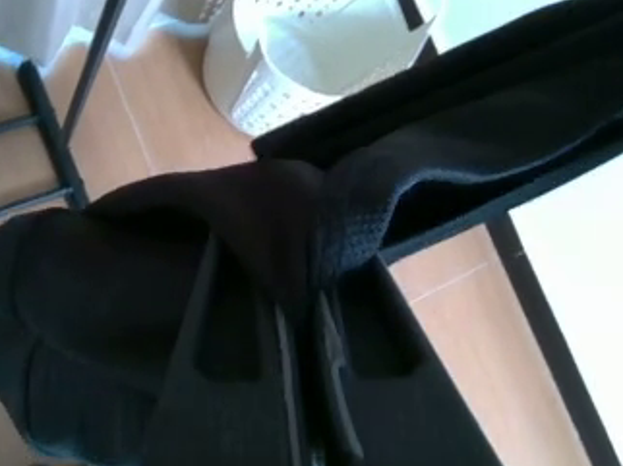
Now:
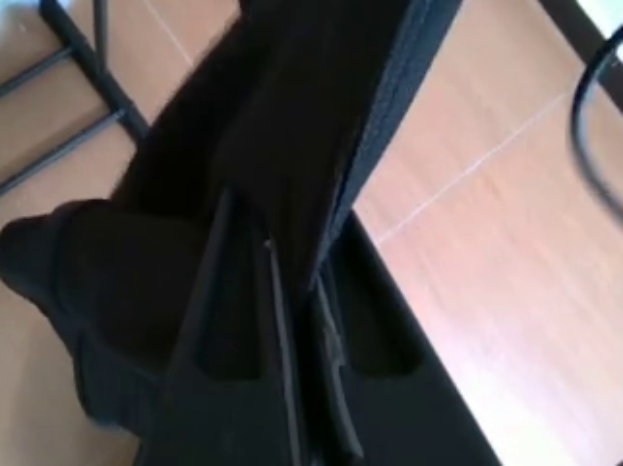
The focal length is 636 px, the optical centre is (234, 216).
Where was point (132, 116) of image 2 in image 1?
[79, 196]
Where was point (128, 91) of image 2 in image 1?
[82, 172]
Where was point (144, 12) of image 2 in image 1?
[116, 101]
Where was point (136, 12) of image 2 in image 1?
[108, 99]
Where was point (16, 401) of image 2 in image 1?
out of view
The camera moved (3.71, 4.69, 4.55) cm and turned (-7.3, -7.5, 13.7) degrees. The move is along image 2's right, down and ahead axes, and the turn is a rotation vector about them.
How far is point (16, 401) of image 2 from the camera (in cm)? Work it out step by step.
In image 1: out of view, so can't triangulate
Depth ≈ 115.1 cm
